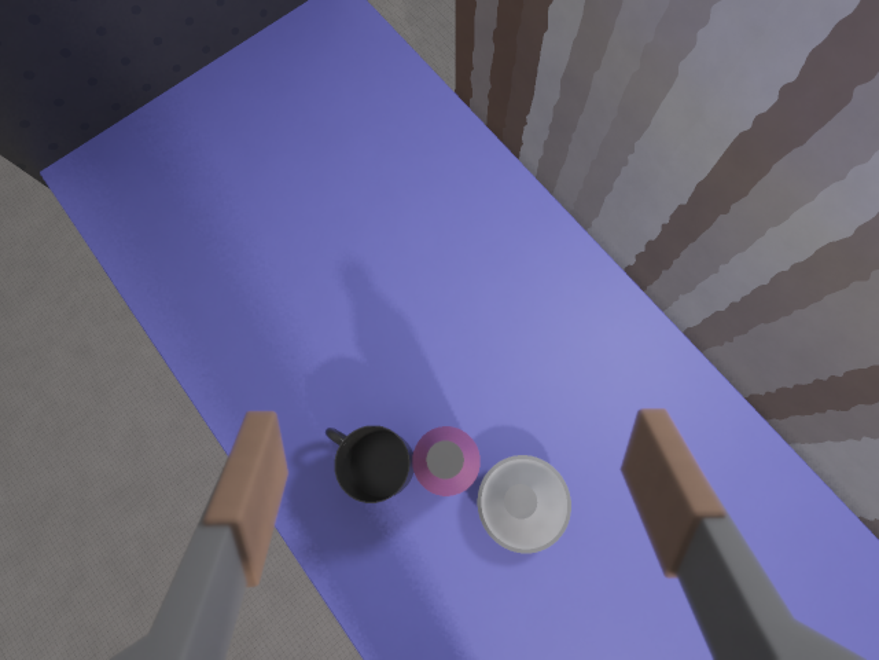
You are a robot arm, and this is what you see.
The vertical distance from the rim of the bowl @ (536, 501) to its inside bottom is 0.031 m.
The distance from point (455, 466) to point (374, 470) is 0.213 m.
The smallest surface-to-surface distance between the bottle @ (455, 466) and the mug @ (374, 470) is 0.007 m.
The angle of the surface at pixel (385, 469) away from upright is 90 degrees.
